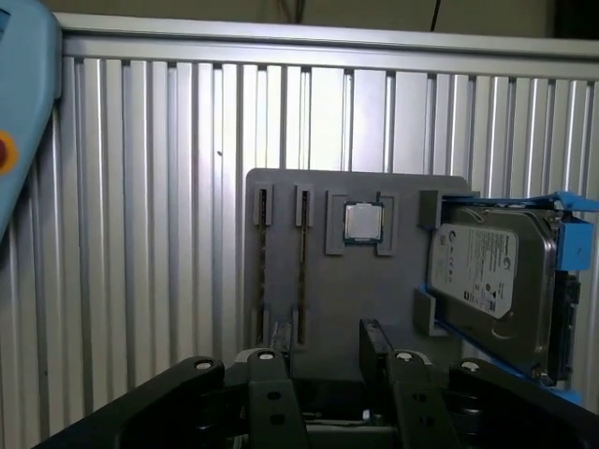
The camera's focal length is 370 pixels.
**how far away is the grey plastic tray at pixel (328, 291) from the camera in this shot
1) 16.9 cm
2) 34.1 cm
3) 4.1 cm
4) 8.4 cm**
2) 34.1 cm

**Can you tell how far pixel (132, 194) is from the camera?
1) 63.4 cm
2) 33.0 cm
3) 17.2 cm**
2) 33.0 cm

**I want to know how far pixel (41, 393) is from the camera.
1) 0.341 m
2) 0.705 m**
1) 0.341 m

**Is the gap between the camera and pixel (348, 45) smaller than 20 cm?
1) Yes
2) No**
2) No

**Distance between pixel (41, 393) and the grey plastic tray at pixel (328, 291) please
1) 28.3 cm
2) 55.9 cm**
1) 28.3 cm

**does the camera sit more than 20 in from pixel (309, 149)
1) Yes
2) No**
2) No

